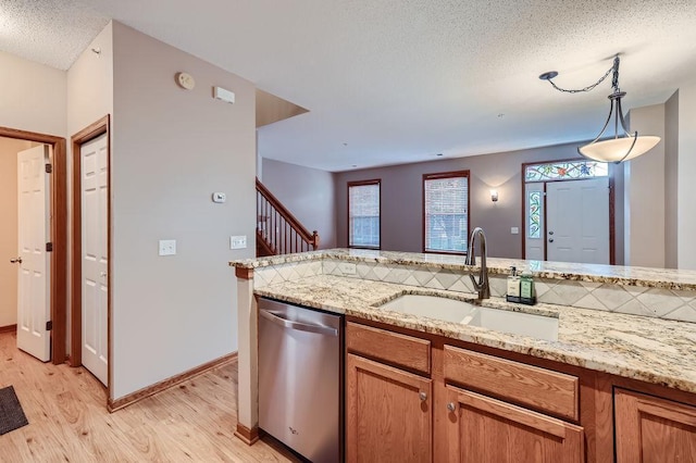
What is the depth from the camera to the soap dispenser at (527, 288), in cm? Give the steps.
Edge pixels: (528, 272), (528, 304)
Actual size across the view ≈ 15.7 cm
Size in the image = 304 − 272 = 32 px
Focal length ≈ 320 px
Depth = focal length × actual size / size in the image = 320 × 15.7 / 32 = 157.0 cm
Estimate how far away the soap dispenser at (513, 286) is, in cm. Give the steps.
Edge pixels: (513, 266), (513, 302)
Actual size across the view ≈ 18.2 cm
Size in the image = 302 − 266 = 36 px
Depth = focal length × actual size / size in the image = 320 × 18.2 / 36 = 161.8 cm
